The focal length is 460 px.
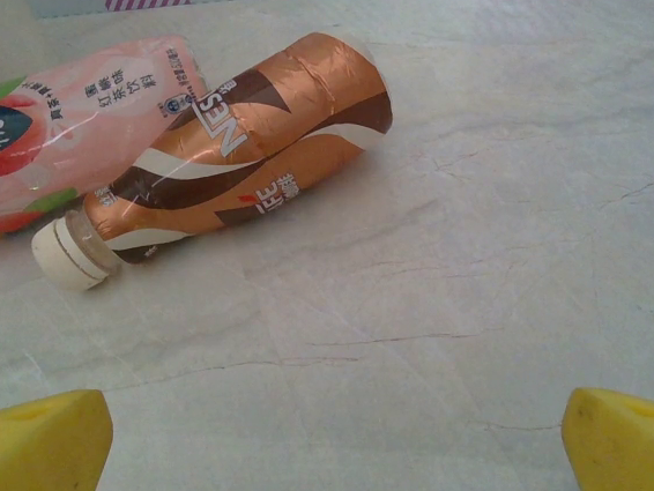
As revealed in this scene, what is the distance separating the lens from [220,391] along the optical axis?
0.556ft

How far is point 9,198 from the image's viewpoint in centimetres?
20.9

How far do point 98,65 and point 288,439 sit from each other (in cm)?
19.0

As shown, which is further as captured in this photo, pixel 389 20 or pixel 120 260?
pixel 389 20

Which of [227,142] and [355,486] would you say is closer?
[355,486]

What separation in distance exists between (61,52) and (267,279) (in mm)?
317

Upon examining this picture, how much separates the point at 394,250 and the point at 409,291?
0.87 inches

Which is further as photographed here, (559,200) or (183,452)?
(559,200)

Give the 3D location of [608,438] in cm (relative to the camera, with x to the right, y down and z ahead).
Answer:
(5.0, 3.4, 7.9)

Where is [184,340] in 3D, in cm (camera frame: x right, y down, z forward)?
(-5.8, 3.9, 18.5)

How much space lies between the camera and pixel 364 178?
0.229 metres

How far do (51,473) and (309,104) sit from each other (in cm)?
15.1

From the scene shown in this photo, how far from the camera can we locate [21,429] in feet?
0.239

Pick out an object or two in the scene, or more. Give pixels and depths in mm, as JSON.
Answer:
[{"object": "pink bottle", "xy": [58, 126], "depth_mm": 208}, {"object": "brown-orange bottle", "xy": [254, 155], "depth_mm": 186}]

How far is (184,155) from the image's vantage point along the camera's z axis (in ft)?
0.604

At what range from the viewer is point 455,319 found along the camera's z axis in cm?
17.4

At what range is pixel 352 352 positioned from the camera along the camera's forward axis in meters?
0.171

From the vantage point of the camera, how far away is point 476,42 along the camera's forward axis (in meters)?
0.294
